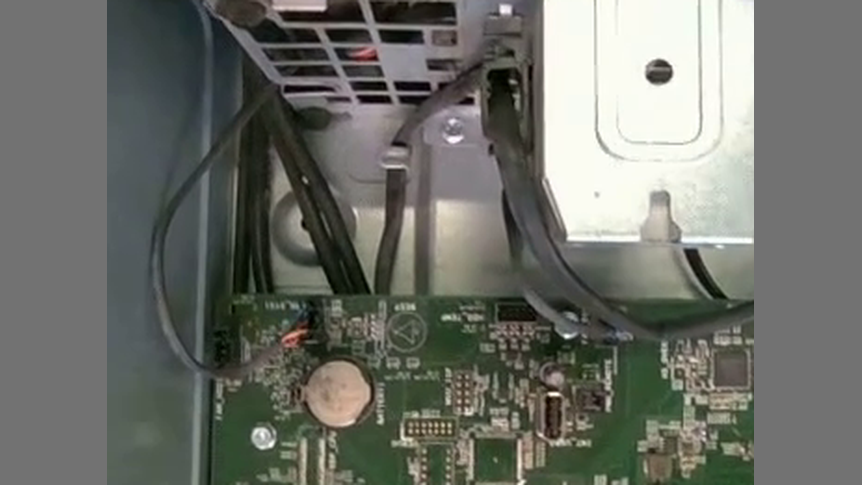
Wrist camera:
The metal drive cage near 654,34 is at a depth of 0.154 m.
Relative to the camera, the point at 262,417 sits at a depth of 0.230 m.
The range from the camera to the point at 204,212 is 0.229 m.
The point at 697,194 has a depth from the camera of 0.150 m.
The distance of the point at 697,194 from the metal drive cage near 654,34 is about 0.035 m.
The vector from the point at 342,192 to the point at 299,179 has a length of 0.016 m.
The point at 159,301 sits 0.196 m from the camera.
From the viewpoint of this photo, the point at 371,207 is 0.253 m away.
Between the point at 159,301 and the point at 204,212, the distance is 0.042 m.
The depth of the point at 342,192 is 0.255 m.
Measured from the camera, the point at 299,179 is 0.246 m away.
